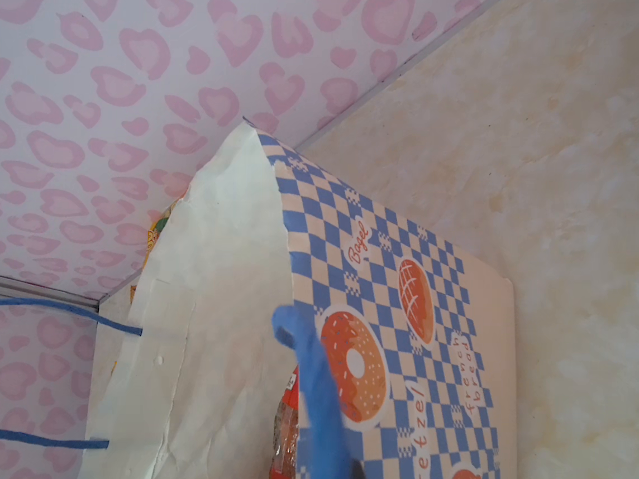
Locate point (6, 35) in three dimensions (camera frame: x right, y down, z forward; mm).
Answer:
(-371, -225, 482)

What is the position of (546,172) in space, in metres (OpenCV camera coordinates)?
(0.231, -0.062, 0.374)

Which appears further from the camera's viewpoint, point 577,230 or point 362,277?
point 577,230

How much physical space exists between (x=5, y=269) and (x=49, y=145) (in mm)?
373

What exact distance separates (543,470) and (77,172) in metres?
0.742

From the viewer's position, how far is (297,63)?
0.554m

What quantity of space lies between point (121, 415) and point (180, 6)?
437 millimetres

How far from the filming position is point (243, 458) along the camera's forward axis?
0.310 meters

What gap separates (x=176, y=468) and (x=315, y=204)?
22.5cm

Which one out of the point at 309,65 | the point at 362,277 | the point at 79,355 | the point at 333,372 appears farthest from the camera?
the point at 79,355

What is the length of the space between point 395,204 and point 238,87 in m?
0.286

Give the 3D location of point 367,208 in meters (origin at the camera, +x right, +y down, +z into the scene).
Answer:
(0.028, -0.016, 0.213)

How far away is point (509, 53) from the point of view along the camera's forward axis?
1.470ft

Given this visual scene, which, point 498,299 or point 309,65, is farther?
point 309,65

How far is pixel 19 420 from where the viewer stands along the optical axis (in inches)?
30.00

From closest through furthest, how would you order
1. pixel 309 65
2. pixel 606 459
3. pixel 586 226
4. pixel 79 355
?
pixel 606 459
pixel 586 226
pixel 309 65
pixel 79 355

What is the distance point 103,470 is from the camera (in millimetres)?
251

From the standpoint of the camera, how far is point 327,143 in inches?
23.48

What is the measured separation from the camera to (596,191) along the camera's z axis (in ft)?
1.114

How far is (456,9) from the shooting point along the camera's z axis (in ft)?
1.715

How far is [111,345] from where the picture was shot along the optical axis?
0.810 meters

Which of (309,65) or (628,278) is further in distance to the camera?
(309,65)

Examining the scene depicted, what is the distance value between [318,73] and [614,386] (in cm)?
50.3
